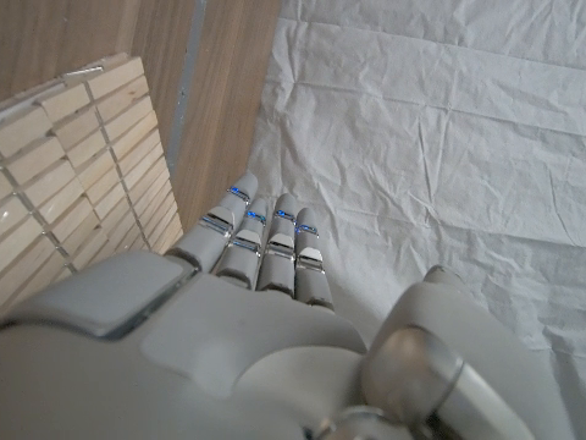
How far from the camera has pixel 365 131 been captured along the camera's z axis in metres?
0.50

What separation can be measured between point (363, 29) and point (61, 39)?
0.50 meters

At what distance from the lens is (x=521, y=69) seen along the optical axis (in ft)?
1.58

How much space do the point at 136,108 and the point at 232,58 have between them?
0.21 meters

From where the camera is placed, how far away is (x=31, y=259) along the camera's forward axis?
5.66 inches

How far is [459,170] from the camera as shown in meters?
0.49

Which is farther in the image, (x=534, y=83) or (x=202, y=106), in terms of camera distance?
(x=534, y=83)

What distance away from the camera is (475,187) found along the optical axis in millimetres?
491

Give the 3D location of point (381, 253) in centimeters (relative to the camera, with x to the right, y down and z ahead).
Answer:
(17.3, 6.0, 50.7)

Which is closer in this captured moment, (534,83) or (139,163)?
(139,163)

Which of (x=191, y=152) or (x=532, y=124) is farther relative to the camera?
(x=532, y=124)

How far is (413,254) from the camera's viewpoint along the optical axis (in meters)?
0.50

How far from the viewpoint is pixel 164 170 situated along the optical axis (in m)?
0.24

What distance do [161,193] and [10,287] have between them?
0.384 ft

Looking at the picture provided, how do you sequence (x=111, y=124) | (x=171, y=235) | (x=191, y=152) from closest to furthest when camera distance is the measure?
(x=111, y=124)
(x=171, y=235)
(x=191, y=152)

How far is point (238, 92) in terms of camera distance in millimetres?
406

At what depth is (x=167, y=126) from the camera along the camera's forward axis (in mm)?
255

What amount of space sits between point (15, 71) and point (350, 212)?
1.453 ft

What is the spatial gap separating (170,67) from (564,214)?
687 mm

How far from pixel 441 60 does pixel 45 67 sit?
1.866 ft

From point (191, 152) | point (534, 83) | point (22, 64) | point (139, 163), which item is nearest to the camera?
point (22, 64)

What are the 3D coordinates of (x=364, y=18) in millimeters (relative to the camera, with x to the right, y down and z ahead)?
(136, -348, 506)

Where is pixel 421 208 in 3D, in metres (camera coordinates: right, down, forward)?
(0.249, -0.020, 0.499)
